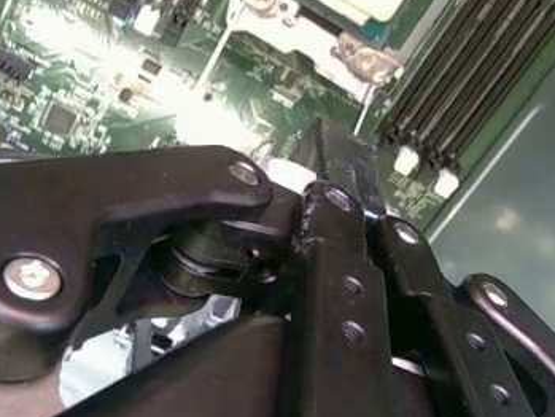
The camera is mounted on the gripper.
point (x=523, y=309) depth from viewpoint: 12.0 centimetres.
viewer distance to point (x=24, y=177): 8.5 centimetres.
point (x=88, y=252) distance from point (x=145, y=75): 19.1 centimetres.
